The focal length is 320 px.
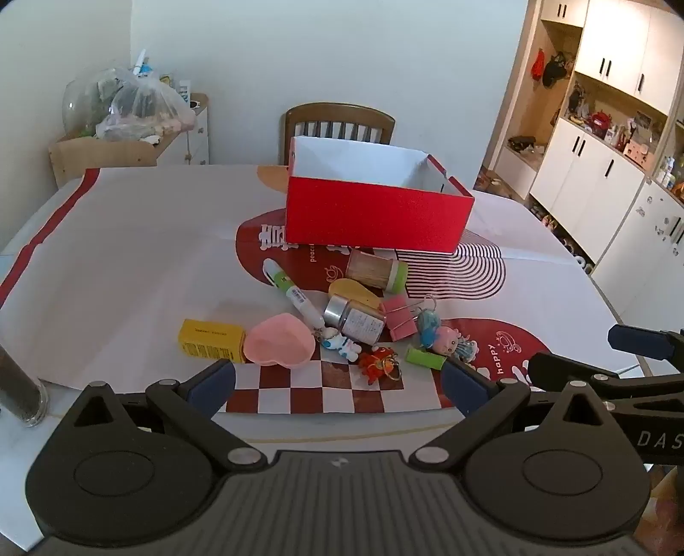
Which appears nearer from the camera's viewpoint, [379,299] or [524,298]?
[379,299]

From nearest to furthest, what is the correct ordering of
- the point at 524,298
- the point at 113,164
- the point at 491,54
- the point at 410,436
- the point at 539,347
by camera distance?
1. the point at 410,436
2. the point at 539,347
3. the point at 524,298
4. the point at 113,164
5. the point at 491,54

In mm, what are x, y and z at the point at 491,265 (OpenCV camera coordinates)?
(269, -35, 518)

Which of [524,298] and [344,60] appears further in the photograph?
[344,60]

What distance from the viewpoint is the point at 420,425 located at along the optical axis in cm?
30.4

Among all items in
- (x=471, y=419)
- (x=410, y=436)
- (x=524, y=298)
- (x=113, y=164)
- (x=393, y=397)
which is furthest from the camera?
(x=113, y=164)

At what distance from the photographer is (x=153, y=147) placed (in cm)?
61.2

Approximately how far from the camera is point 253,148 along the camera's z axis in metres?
1.228

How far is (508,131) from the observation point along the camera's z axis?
2.631 m

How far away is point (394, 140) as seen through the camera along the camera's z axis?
1.286 metres

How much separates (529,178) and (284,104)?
7.713ft

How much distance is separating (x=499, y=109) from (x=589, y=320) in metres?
1.179

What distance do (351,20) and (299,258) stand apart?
105.8 cm

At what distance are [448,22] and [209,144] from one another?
112.3cm

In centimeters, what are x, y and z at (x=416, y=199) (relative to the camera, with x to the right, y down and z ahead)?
(10.8, -12.1, 42.8)

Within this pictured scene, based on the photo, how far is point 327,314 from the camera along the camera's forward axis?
35.6 cm

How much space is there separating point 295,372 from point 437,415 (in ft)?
0.527

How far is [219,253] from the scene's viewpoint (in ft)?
1.462

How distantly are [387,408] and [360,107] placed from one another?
117.6cm

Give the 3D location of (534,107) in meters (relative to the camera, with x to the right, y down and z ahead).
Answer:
(1.952, -1.776, 2.391)

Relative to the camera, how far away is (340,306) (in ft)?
1.167

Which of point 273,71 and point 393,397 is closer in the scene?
point 393,397

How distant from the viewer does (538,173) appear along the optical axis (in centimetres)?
229.5
